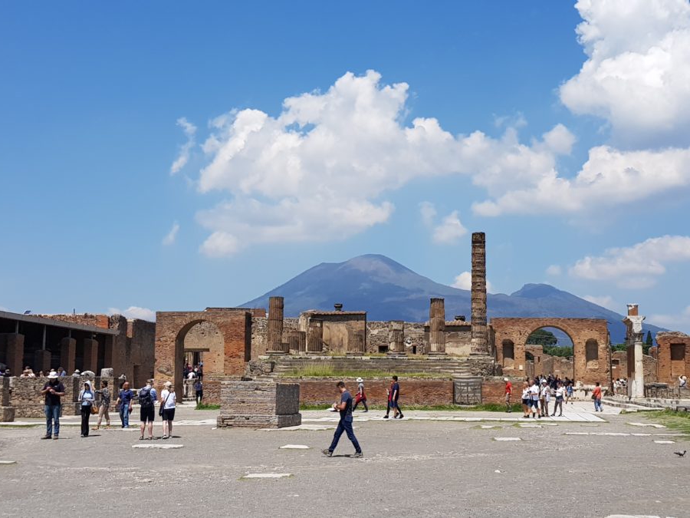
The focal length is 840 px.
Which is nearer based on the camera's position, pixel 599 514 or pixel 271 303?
pixel 599 514

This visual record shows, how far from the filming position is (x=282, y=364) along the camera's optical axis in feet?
116

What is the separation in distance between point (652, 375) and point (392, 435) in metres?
45.3

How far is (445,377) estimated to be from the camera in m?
30.4

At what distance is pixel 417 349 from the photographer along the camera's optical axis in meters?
51.9

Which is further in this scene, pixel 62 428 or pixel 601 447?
pixel 62 428

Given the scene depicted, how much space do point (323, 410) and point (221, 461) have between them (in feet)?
50.0

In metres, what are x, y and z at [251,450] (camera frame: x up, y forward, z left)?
(-3.30, 14.46, 1.60)

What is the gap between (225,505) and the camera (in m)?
8.58

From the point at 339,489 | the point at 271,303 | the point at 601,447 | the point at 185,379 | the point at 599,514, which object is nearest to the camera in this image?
the point at 599,514

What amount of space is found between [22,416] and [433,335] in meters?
22.4

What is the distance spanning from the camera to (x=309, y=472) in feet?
37.0

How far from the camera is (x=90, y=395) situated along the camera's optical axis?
59.0 ft

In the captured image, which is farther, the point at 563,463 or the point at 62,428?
the point at 62,428

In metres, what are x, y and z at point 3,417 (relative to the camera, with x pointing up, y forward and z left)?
(-4.22, 22.52, 9.08)

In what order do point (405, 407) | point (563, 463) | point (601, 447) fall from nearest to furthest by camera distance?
point (563, 463), point (601, 447), point (405, 407)

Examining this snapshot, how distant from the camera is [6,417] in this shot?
22617 millimetres

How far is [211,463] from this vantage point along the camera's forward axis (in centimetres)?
1261

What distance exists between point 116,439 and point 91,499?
859 cm

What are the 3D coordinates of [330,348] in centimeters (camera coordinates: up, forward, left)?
(-553, 5204, 92)

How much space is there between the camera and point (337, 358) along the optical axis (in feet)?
116

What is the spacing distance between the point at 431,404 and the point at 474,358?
7.30 metres

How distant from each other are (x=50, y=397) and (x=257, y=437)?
4294 millimetres
